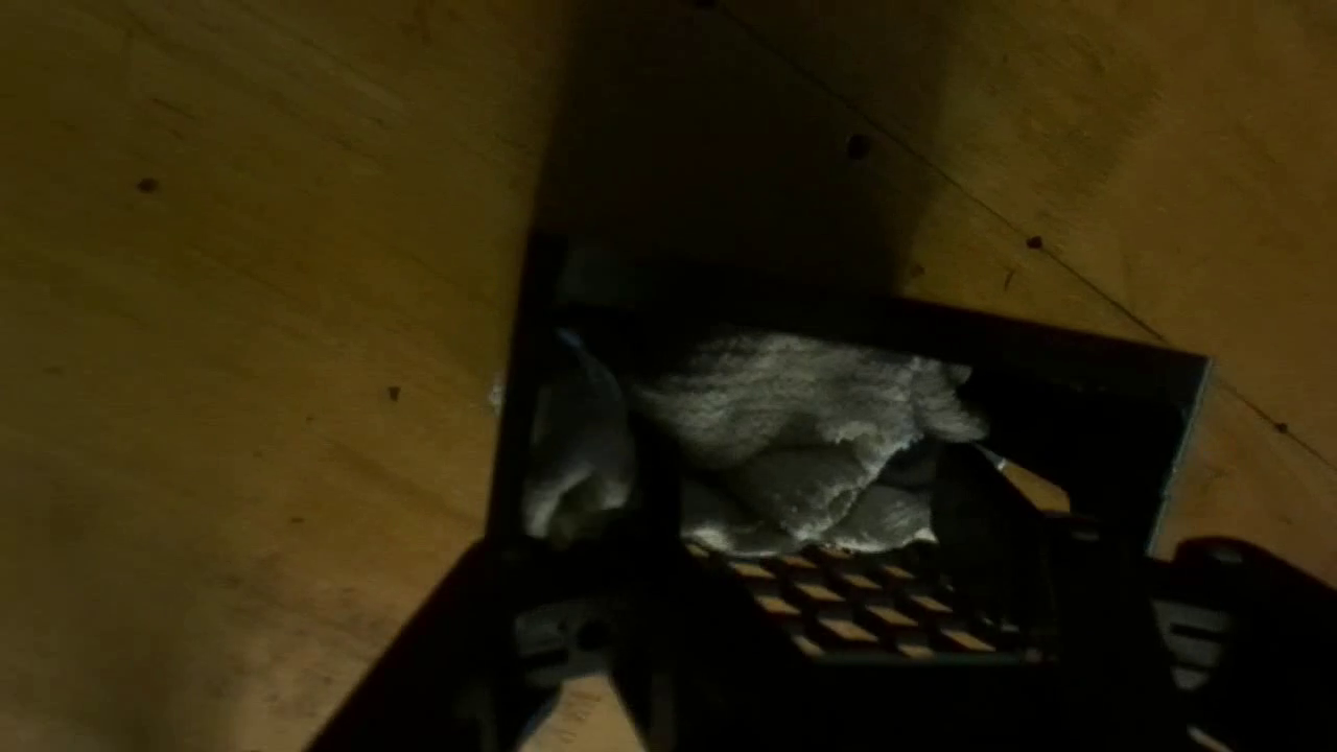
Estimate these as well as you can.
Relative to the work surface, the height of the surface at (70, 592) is 0.00 meters.
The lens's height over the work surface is 0.26 meters.
